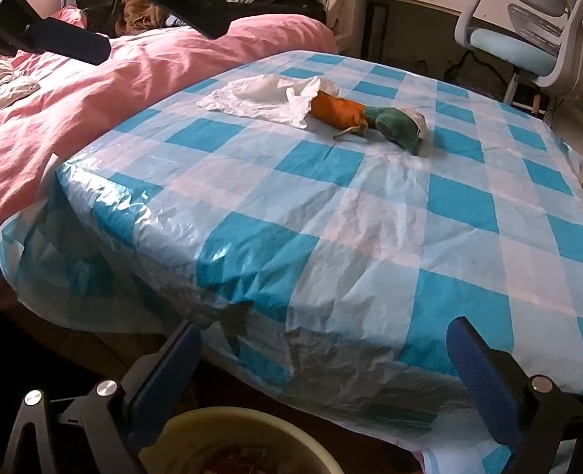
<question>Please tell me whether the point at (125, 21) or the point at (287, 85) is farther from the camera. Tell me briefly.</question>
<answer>That's the point at (125, 21).</answer>
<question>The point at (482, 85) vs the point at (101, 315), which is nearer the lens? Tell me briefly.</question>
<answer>Closer: the point at (101, 315)</answer>
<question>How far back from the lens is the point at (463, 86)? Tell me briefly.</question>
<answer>The camera is 115.2cm from the point at (463, 86).</answer>
